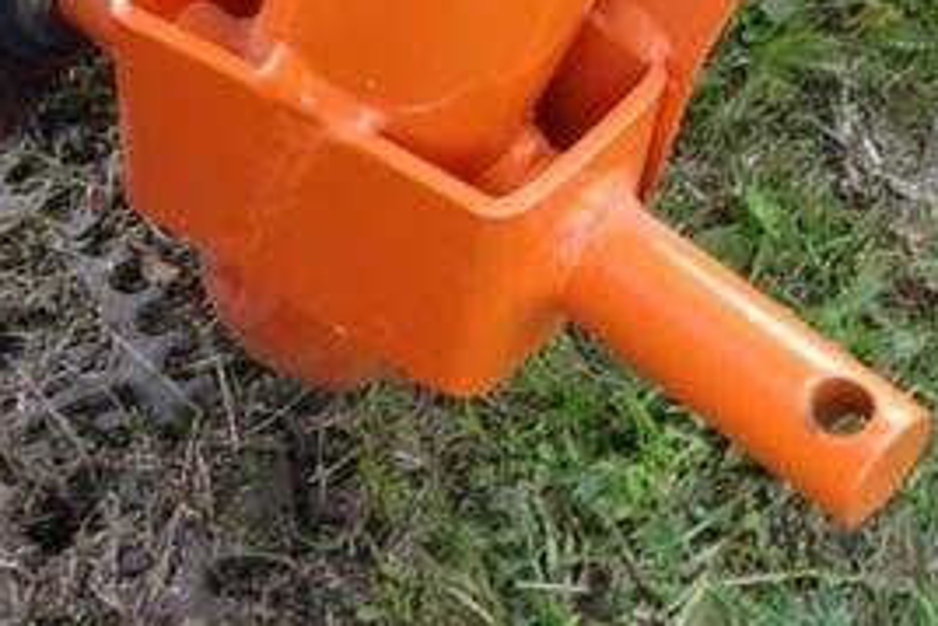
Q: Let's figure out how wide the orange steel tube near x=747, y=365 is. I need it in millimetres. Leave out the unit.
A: 33
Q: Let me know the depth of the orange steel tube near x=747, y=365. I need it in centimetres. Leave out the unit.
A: 84.1
